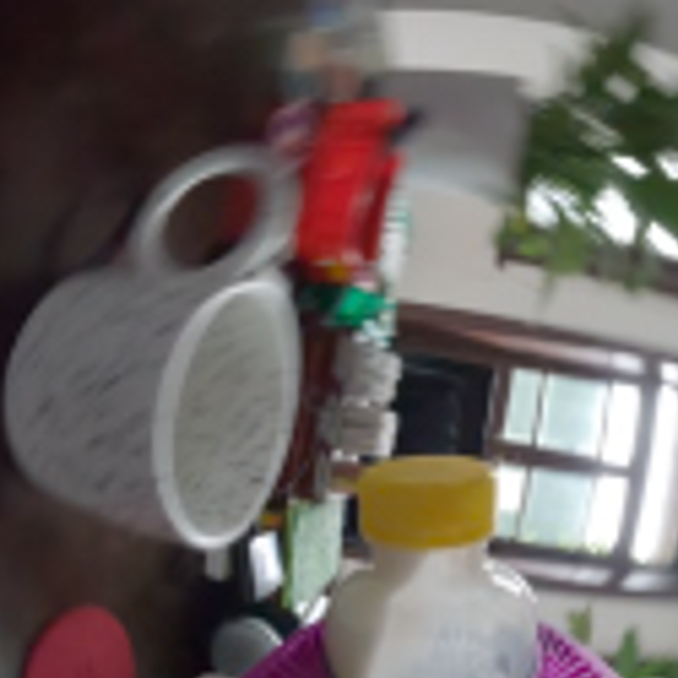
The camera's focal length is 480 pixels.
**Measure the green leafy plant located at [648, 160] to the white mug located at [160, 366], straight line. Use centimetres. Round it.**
about 46 cm

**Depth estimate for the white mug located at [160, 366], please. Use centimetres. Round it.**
about 11 cm

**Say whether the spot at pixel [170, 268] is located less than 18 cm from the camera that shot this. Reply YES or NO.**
NO

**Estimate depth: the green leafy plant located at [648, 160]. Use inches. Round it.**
about 14 in

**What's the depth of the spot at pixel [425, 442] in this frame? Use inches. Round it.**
about 33 in

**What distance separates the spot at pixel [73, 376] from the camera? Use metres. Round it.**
about 0.12 m

